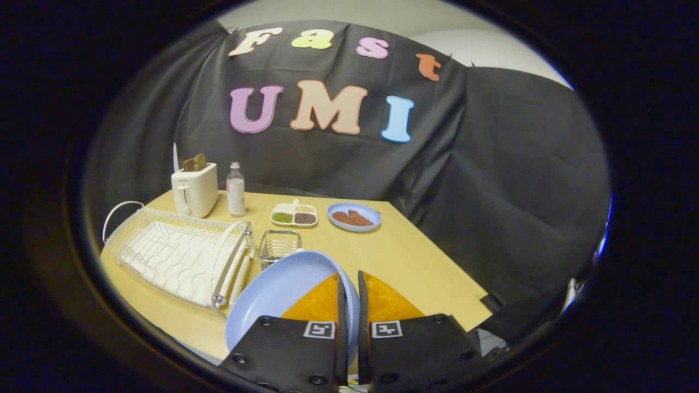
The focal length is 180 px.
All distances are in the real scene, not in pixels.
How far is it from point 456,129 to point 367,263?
3.267 ft

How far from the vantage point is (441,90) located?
2.506ft

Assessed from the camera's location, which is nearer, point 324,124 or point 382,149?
point 324,124

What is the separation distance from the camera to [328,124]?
0.764 m

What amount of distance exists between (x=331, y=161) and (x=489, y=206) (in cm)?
84.8

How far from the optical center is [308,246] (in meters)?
0.460

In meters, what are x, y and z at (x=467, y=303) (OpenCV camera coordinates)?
(0.290, 0.289, 0.311)

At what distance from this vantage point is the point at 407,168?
913 millimetres

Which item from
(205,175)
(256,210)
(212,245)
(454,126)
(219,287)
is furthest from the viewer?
(454,126)

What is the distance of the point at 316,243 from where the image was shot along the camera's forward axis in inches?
18.93

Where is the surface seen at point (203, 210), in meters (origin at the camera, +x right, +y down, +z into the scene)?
(-0.482, 0.025, 0.425)

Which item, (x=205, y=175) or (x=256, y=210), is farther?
(x=256, y=210)

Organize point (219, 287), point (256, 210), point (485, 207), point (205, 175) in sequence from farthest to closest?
point (485, 207), point (256, 210), point (205, 175), point (219, 287)

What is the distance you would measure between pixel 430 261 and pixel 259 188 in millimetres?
841

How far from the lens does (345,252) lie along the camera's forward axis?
46.2cm

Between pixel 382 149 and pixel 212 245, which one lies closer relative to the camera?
pixel 212 245

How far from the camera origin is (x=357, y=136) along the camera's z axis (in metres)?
0.811

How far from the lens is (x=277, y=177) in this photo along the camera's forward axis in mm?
820

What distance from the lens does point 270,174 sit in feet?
2.649

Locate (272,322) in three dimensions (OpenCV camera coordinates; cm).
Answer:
(-3.8, 6.4, 5.8)

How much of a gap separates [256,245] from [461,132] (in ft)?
3.885

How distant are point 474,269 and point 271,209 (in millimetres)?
1026

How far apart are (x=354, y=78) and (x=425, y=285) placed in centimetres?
101.5
